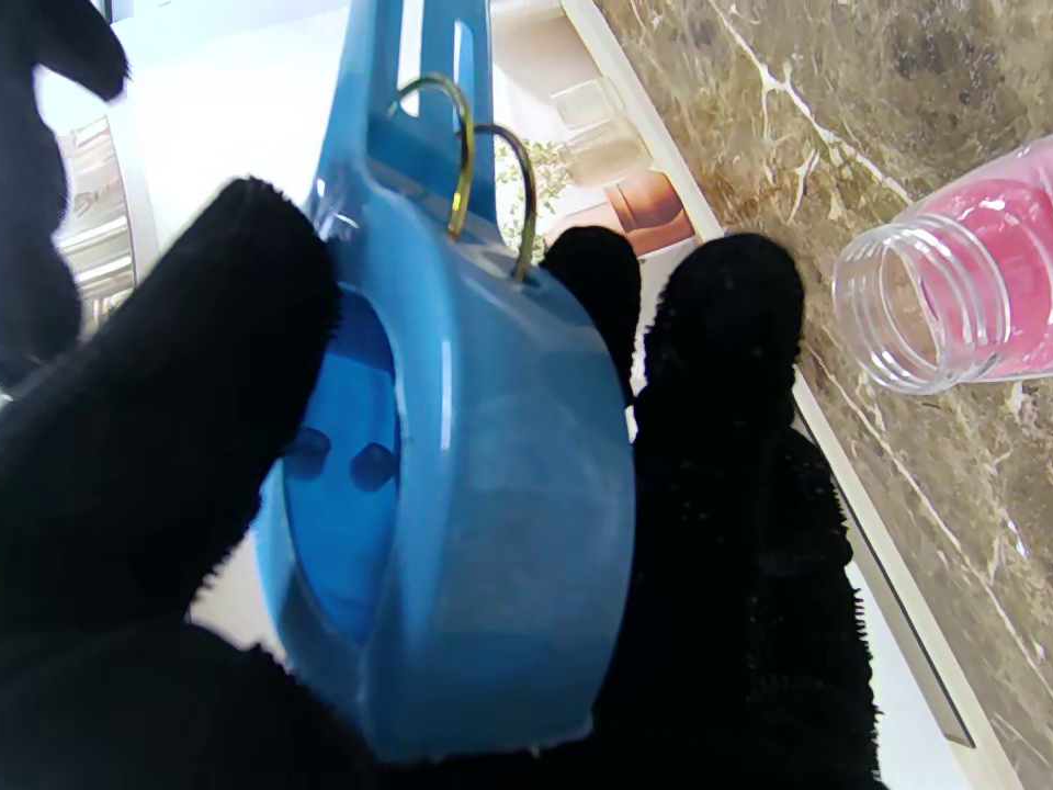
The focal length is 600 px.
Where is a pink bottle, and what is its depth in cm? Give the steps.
Position in the image: (999, 289)
Endpoints: (992, 162), (1021, 378)
Size in the image = √((1021 − 992)² + (378 − 162)²) = 218 px
Actual size ≈ 5.6 cm
Depth = focal length × actual size / size in the image = 600 × 5.6 / 218 = 15.4 cm
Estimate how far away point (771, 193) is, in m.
0.442
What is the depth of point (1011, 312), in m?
0.145
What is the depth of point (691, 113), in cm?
51.9
